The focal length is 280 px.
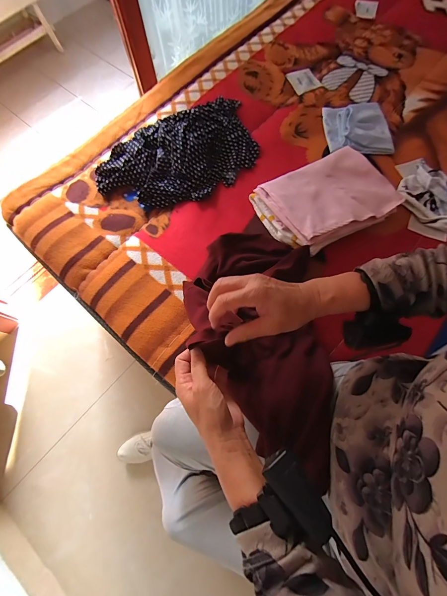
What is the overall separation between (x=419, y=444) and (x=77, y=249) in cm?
63.2

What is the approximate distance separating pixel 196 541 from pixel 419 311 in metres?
0.474

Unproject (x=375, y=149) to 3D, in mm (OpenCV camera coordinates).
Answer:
(353, -345, 646)

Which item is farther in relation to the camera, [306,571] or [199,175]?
[199,175]

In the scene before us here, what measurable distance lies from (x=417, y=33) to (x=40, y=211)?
44.16 inches

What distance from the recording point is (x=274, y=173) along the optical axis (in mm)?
643

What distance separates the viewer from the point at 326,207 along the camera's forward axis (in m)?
0.549

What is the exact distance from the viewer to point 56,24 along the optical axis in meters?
1.385

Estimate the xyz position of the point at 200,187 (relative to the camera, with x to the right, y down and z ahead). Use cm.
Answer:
(-5.0, -24.6, 62.0)

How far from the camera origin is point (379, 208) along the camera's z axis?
0.561 metres

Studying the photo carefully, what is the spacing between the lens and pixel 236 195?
0.627 metres

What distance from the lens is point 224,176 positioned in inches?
24.91

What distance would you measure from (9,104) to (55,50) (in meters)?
0.371

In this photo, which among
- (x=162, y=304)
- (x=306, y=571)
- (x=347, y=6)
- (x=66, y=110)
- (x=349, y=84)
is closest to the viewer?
(x=306, y=571)

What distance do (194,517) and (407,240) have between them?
2.181 feet

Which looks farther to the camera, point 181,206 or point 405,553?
point 181,206

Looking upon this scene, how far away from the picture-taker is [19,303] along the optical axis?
104.9 cm

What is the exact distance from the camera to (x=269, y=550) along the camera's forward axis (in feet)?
0.753

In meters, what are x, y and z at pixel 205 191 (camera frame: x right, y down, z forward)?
(-0.040, -0.235, 0.614)

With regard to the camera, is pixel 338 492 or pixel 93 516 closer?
pixel 338 492

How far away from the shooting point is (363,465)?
11.79 inches

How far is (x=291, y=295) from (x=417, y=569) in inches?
8.96

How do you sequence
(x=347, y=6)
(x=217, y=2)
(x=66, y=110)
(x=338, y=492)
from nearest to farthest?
1. (x=338, y=492)
2. (x=347, y=6)
3. (x=217, y=2)
4. (x=66, y=110)
